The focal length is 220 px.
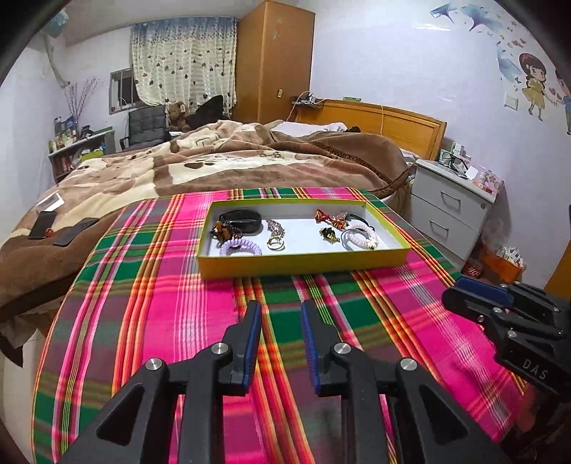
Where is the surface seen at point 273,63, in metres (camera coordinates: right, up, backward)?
(-0.092, 1.757, -1.512)

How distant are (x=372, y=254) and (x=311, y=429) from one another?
0.21 metres

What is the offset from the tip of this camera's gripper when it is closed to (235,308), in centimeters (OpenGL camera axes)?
(-4.9, -2.6, -8.7)

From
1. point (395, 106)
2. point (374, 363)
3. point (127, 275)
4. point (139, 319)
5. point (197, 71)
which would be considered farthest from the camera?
point (197, 71)

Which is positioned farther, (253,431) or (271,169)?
(271,169)

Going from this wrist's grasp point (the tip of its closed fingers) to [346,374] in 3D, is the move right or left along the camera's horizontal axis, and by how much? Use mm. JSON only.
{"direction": "right", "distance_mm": 23}

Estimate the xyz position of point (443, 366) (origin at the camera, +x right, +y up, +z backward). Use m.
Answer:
(0.167, -0.121, -0.159)

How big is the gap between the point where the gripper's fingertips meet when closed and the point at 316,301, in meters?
0.11

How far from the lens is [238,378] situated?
0.07 meters

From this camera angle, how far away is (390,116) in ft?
3.81

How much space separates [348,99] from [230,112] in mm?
1486

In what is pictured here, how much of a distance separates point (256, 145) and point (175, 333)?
113.2cm

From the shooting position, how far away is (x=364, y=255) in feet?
0.86

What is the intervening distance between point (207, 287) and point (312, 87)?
7.578 ft

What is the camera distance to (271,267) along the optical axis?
25.0 centimetres

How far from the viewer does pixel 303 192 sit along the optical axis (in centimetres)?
48.6

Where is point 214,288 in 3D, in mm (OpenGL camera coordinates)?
(-77, -44, -237)

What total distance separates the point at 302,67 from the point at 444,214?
1.98 meters

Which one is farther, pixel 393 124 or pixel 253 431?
pixel 393 124

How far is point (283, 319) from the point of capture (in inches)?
8.32

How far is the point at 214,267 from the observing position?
0.782ft

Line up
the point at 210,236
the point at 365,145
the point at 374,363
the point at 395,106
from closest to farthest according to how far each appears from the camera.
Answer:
the point at 374,363 < the point at 210,236 < the point at 365,145 < the point at 395,106

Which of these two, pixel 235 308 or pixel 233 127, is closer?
pixel 235 308

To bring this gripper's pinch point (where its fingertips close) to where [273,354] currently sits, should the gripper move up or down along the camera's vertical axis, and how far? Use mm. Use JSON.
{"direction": "down", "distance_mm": 58}

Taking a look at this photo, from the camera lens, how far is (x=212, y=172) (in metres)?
0.74

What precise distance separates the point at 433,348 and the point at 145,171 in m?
1.01

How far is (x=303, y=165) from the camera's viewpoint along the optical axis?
87.0 cm
